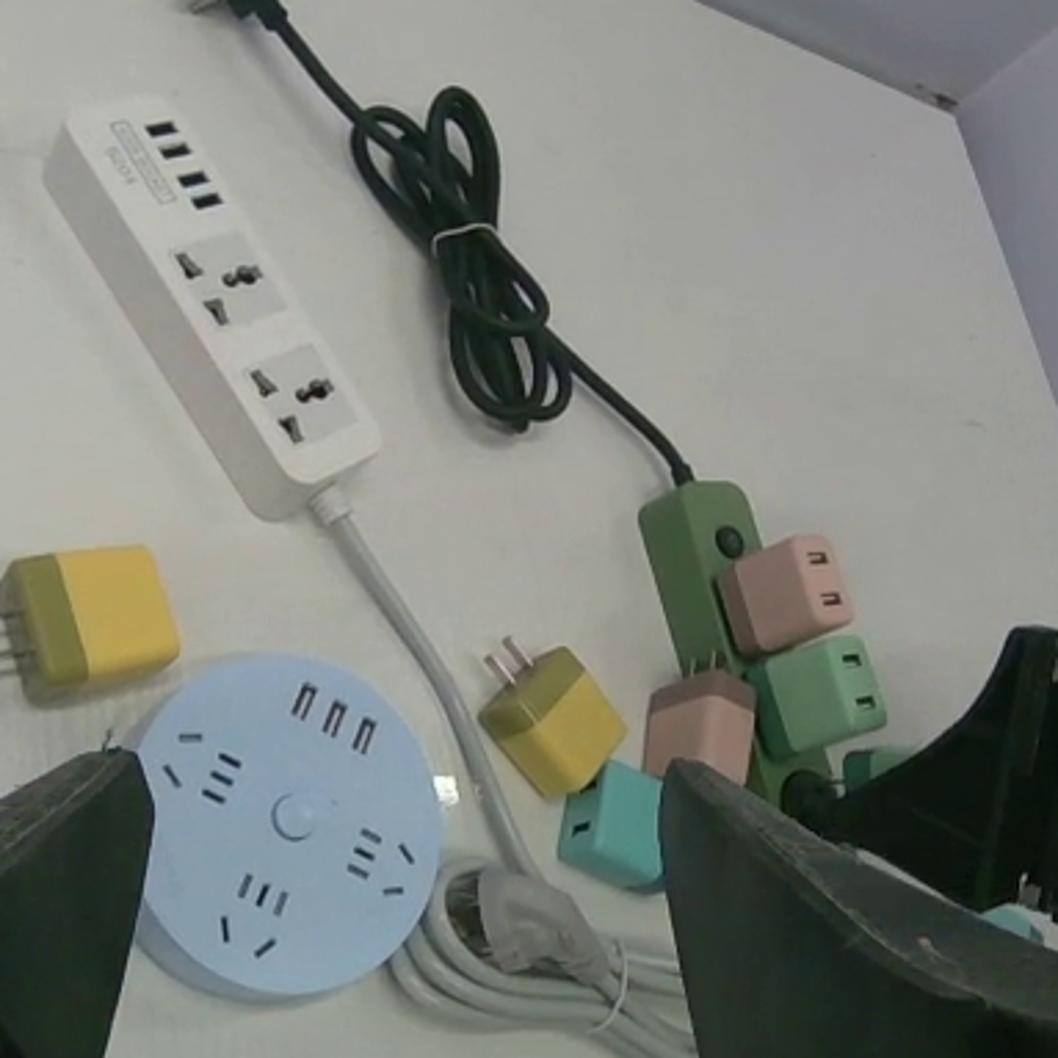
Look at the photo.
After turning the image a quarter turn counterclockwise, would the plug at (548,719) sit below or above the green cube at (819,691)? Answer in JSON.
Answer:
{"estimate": "below"}
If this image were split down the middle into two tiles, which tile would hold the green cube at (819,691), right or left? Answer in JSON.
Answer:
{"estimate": "right"}
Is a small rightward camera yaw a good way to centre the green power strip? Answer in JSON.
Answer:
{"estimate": "yes"}
